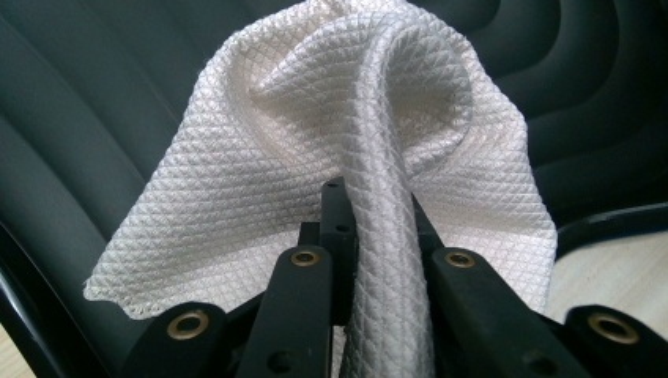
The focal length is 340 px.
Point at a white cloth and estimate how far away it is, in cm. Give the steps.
Location: (331, 133)
Edges: (176, 135), (556, 237)
Apparent size = sqrt((556 - 176)**2 + (237 - 135)**2) = 393 px
Physical size ~ 16.8 cm
Distance = focal length * physical size / apparent size = 340 * 16.8 / 393 = 14.5 cm
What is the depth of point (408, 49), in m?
0.107
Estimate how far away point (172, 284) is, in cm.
14.8
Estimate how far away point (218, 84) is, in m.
0.129
